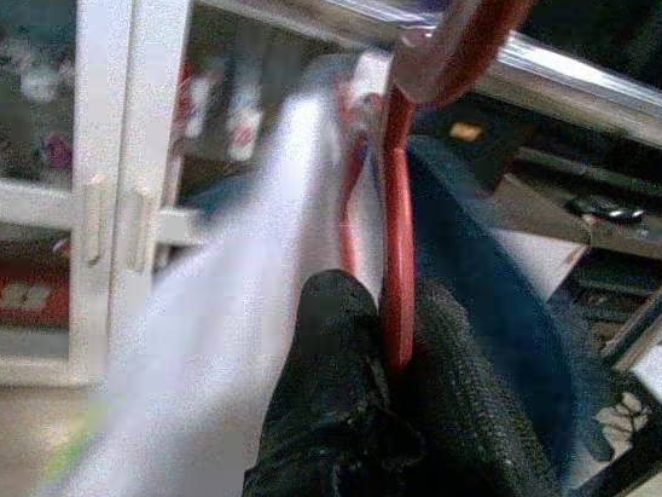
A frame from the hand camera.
**Please determine how far apart point (x=86, y=166) and point (x=440, y=94) are. Measure in cm.**
72.0 centimeters

**How far off is point (x=169, y=196) from whoever took this picture in cm?**
77.2 centimeters

**am i right that point (x=59, y=80) is further from camera than point (x=17, y=327)
(yes/no)**
no

**What's the depth to point (x=440, y=94) in cm?**
6.2 centimeters

**Is it point (x=369, y=405) or point (x=86, y=166) that's closer to the camera?**
point (x=369, y=405)

